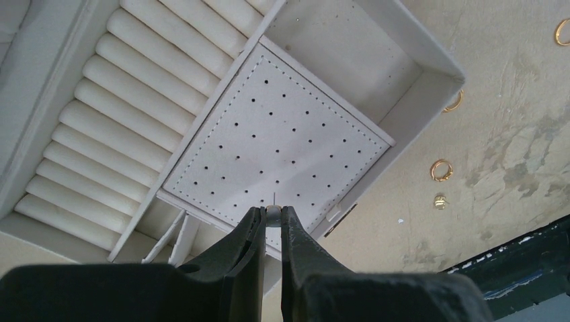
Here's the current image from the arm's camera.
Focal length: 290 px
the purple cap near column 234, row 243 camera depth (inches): Not in this picture
